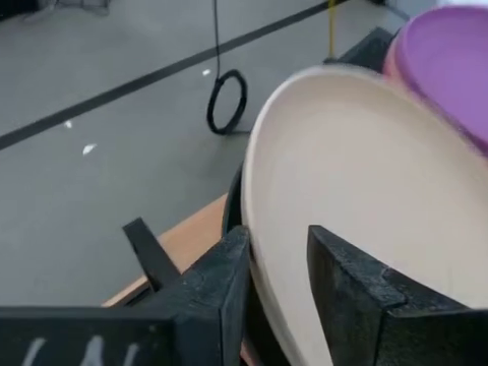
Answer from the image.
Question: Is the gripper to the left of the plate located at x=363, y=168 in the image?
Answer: Yep.

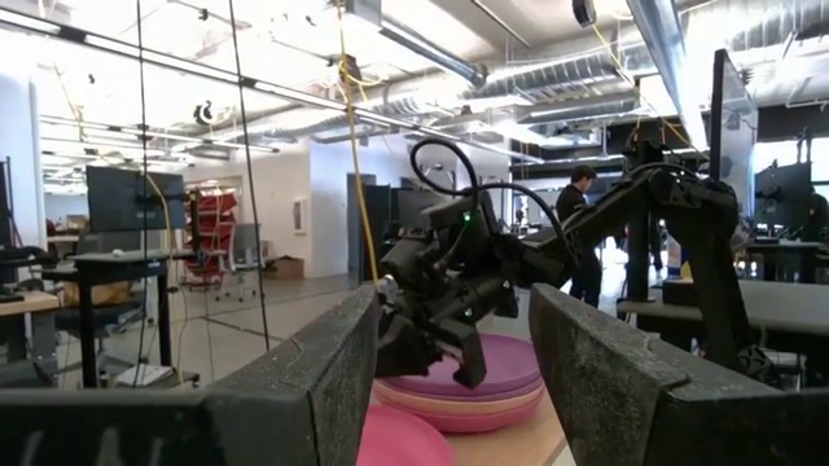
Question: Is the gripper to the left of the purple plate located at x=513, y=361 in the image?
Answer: Yep.

